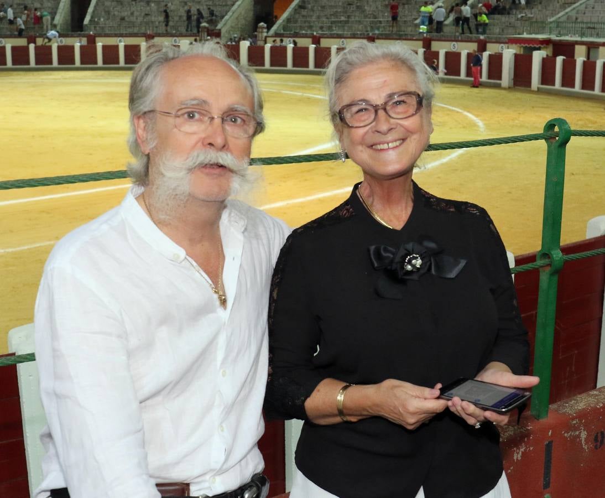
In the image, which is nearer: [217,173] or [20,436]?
[217,173]

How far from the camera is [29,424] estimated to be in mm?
2275

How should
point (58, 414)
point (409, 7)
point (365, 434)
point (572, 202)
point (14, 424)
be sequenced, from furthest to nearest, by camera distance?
1. point (409, 7)
2. point (572, 202)
3. point (14, 424)
4. point (365, 434)
5. point (58, 414)

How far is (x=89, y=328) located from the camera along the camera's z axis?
1448mm

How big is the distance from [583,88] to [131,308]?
1742 centimetres

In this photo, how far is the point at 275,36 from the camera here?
27.7 m

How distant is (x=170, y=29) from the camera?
101ft

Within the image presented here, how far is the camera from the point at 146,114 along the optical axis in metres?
1.69

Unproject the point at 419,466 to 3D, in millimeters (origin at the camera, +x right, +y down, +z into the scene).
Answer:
(236, 438, 1742)

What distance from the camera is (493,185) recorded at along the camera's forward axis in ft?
28.1

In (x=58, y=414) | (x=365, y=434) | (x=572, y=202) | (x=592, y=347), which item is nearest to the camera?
(x=58, y=414)

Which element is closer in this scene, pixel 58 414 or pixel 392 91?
pixel 58 414

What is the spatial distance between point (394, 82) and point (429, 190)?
652 centimetres

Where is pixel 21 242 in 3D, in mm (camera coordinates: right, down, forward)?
(-2097, -48, 6457)

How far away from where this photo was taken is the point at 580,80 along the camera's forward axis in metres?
17.5

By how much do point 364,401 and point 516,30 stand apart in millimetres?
23907

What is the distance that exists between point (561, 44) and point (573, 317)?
17.2 meters

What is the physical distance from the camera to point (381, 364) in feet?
5.63

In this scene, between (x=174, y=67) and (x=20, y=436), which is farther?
(x=20, y=436)

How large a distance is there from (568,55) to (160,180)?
1977cm

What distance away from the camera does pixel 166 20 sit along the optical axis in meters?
30.1

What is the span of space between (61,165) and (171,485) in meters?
8.09

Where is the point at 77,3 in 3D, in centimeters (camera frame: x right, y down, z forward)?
(-872, -951, 3344)
